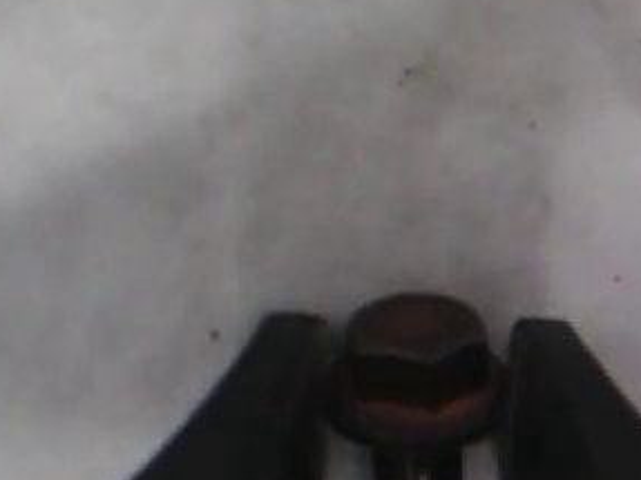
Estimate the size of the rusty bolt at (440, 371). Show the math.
Actual size ≈ 1.7 cm
Edge pixels: (336, 371), (499, 371)
Size in the image = 499 − 336 = 163 px
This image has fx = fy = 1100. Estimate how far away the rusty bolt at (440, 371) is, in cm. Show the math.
Distance = focal length × actual size / size in the image = 1100 × 1.7 / 163 = 11.5 cm
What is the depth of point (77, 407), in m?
0.12
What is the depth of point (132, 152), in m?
0.11
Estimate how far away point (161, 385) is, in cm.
11.8
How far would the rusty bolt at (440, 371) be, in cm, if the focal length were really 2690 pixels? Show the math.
Distance = focal length × actual size / size in the image = 2690 × 1.7 / 163 = 28.1 cm
